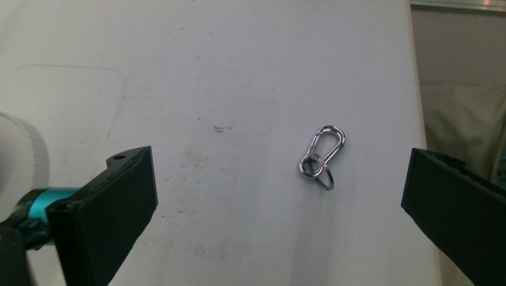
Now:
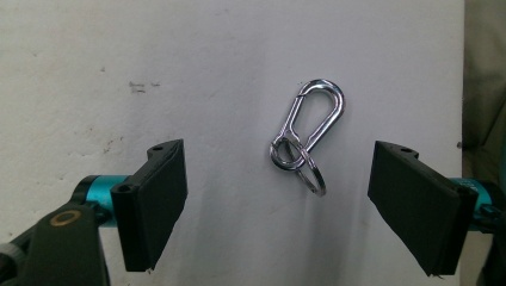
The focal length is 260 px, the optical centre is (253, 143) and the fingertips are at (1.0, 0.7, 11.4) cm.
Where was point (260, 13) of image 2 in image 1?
[293, 90]
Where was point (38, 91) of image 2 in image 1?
[160, 130]
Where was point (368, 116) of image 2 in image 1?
[361, 148]
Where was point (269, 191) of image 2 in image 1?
[298, 191]
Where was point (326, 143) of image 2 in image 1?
[333, 163]
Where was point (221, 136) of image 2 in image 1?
[268, 158]
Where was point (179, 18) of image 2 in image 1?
[245, 92]
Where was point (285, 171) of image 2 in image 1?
[309, 178]
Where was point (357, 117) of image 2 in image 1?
[353, 148]
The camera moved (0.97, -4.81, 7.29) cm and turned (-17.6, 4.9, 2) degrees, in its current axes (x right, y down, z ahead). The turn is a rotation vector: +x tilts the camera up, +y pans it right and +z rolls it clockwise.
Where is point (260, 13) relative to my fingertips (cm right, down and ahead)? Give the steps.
Match in image 1: (293, 90)
Lens distortion: small
Without the rotation = (293, 90) rotated by (17.6, -4.9, -2) degrees = (270, -2)
Disparity in y = -2 - 13 = -15 px
Pixels from centre = -2 - 143 = -145 px
Depth = (focal length * move down - pixels from centre * move ahead) / disparity = (260 * (-4.81) - (-145) * 7.29) / (-15) = (-1250.6 - (-1057.05)) / (-15) = -193.55 / (-15) = 12.9 cm
Right of the camera = (x - centre x) * depth / focal length = (260 - 253) * 12.9 / 260 = 0.3 cm
Down from the camera = (y - centre y) * depth / focal length = (13 - 143) * 12.9 / 260 = -6.5 cm
Offset = (right, down, depth) - fingertips = (0.3, -6.5, 12.9) - (1.0, 0.7, 11.4) = (-0.7, -7.2, 1.5) cm
Between the fingers? no
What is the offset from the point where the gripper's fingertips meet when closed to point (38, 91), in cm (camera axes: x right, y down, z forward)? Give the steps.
Match in image 1: (160, 130)
Lens distortion: small
Without the rotation = (160, 130) rotated by (17.6, -4.9, -2) degrees = (125, 48)
Disparity in x = 125 - 38 = 87 px
Pixels from centre = 125 - 253 = -128 px
Depth = (focal length * move right - pixels from centre * move ahead) / disparity = (260 * 0.97 - (-128) * 7.29) / 87 = (252.2 - (-933.12)) / 87 = 1185.32 / 87 = 13.6 cm
Right of the camera ≈ -11.4 cm
Down from the camera ≈ -2.8 cm
Offset = (right, down, depth) - fingertips = (-11.4, -2.8, 13.6) - (1.0, 0.7, 11.4) = (-12.4, -3.5, 2.2) cm
Between the fingers? no
